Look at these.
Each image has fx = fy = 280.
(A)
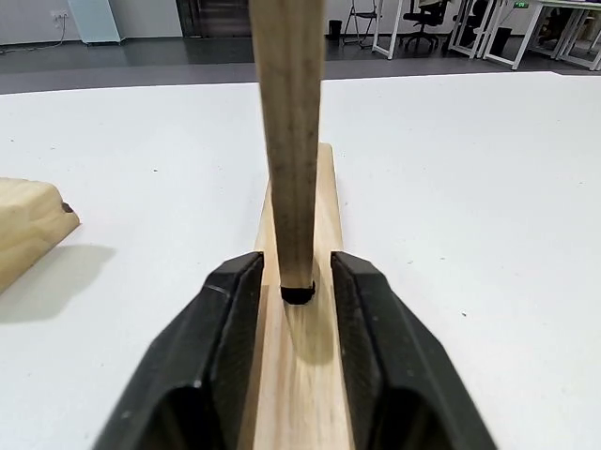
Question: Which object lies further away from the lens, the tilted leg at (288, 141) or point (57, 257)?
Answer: point (57, 257)

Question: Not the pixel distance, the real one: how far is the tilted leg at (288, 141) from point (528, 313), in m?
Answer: 0.111m

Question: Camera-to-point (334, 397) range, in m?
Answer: 0.080m

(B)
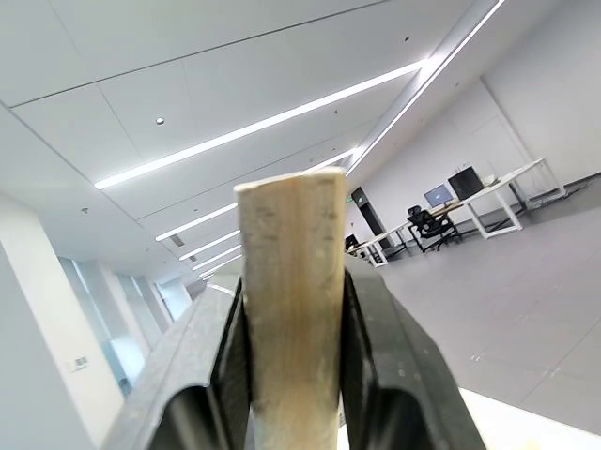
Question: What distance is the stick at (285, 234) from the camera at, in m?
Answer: 0.064m

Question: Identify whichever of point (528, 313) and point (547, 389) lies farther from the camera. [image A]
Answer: point (528, 313)

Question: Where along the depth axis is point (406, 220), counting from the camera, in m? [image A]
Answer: 0.146m

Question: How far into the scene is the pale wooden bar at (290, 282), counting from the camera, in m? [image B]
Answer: 0.066m

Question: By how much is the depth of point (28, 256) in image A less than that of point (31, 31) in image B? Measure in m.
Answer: 1.165m

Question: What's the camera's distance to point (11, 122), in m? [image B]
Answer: 1.641m

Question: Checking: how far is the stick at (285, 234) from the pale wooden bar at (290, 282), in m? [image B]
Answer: 0.011m

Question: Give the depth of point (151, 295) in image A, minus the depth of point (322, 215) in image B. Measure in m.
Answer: 0.046m

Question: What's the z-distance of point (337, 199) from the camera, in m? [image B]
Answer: 0.064m

